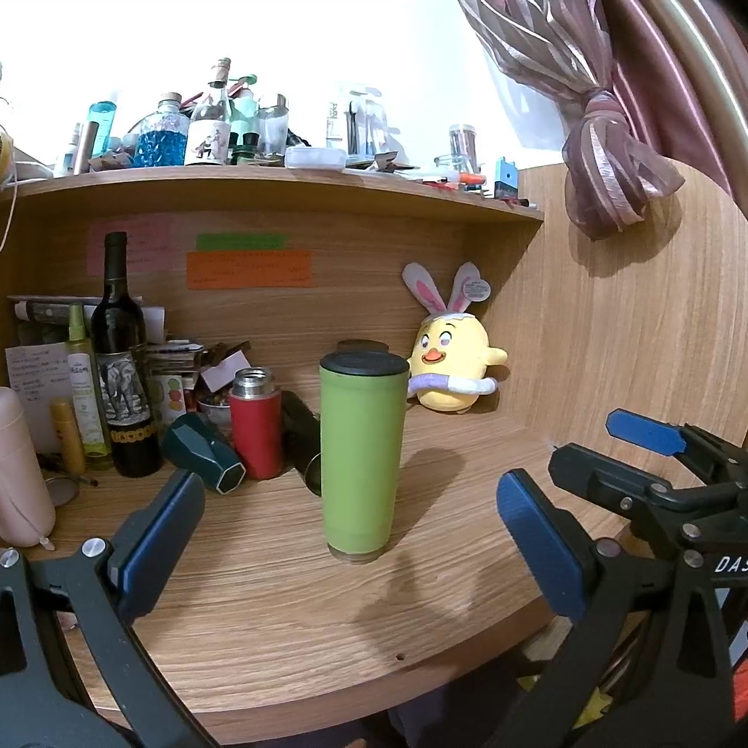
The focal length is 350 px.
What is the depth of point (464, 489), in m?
0.399
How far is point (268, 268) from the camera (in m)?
0.557
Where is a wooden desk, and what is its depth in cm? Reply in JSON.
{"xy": [259, 582], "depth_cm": 25.3}
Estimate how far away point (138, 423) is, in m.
0.358
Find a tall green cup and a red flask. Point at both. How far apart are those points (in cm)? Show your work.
Tall green cup: at (360, 455), depth ≈ 24.9 cm
Red flask: at (255, 423), depth ≈ 37.9 cm
Gap in the image plane ≈ 11.2 cm
Depth gap = 37.9 − 24.9 = 13.0 cm
Straight-line distance = √(gap in the image plane² + depth gap²) = √(11.2² + 13.0²) = 17.2 cm
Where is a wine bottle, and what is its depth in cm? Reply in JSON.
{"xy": [123, 363], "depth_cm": 33.3}
